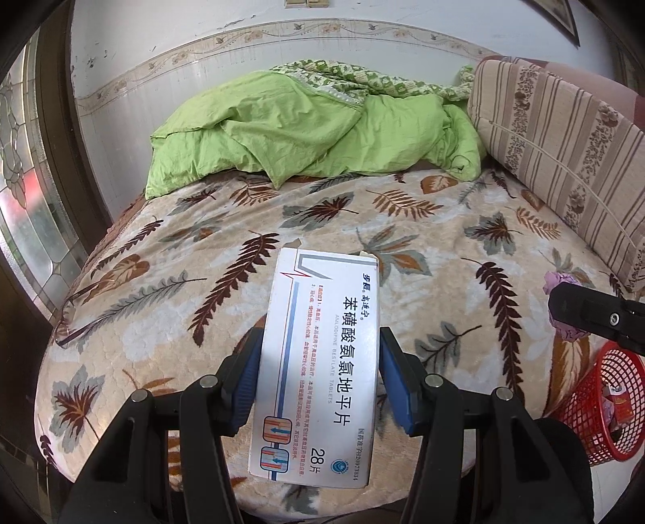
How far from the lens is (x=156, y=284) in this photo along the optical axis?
0.343m

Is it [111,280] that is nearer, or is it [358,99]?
[111,280]

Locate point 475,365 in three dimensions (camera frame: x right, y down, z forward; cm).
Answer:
(16.4, 10.3, 21.1)

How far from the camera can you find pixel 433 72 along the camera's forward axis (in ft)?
2.493

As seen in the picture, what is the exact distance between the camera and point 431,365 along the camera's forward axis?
0.221 m

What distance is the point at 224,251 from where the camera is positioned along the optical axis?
40.0 cm

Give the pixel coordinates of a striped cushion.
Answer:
[564,161]

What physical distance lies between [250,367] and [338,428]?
43 mm

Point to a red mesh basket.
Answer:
(605, 403)

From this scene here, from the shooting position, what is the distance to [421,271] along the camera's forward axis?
0.336 m

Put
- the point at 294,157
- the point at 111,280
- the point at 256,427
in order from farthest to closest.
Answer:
the point at 294,157, the point at 111,280, the point at 256,427

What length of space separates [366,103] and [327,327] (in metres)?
0.764

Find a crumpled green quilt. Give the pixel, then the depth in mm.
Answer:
(315,129), 583 mm

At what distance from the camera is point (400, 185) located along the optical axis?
58.4cm

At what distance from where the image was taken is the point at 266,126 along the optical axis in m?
0.536

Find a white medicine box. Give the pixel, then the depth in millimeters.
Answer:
(319, 363), 97 millimeters

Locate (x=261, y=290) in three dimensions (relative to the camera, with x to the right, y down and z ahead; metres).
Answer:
(-0.082, 0.029, 0.327)

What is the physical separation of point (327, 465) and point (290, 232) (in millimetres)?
388

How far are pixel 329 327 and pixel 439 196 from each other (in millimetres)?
538

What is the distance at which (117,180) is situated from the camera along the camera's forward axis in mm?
796

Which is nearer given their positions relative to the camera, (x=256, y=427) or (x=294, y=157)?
(x=256, y=427)

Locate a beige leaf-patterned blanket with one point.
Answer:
[403,242]
